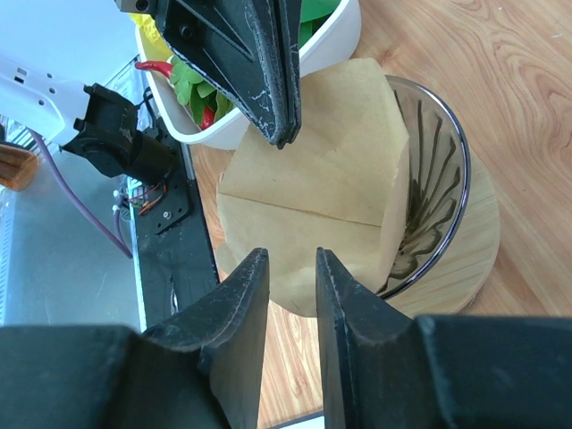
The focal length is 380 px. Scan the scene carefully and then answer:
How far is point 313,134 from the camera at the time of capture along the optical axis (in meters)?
0.18

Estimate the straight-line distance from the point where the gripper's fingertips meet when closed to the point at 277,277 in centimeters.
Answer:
2.1

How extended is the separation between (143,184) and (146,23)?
223 mm

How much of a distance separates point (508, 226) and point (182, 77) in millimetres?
406

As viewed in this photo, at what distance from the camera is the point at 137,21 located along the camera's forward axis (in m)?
0.57

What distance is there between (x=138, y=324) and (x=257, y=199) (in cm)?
38.5

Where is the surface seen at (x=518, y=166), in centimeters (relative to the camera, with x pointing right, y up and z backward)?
(19.4, 4.0, -31.3)

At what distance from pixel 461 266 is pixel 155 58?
52.8cm

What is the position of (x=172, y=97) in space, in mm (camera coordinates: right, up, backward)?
(-150, 155, -511)

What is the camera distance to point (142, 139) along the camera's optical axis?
19.80 inches

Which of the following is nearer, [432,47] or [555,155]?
[555,155]

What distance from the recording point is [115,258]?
561 millimetres

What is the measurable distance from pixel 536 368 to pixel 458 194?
117mm

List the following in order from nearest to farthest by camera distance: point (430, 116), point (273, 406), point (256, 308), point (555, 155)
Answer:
point (256, 308) < point (430, 116) < point (555, 155) < point (273, 406)

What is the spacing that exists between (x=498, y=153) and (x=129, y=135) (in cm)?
40.5

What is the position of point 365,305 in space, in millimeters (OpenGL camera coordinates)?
(18, -21, -89)

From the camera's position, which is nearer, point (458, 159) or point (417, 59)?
point (458, 159)

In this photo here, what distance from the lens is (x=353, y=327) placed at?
0.07 m

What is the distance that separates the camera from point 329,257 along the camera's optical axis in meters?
0.13

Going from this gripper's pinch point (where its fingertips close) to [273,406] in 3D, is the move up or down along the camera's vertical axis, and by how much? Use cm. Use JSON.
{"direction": "down", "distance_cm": 16.4}

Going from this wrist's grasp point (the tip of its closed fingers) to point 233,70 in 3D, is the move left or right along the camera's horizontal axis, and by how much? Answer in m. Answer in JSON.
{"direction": "left", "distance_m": 0.020}

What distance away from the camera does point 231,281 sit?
0.11m

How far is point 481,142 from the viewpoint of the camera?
33.5 cm

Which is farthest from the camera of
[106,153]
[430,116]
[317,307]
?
[106,153]

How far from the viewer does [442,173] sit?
0.506 feet

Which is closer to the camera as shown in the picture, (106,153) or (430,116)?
(430,116)

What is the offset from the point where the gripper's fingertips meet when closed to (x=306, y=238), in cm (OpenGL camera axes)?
(1.3, 0.6, -2.8)
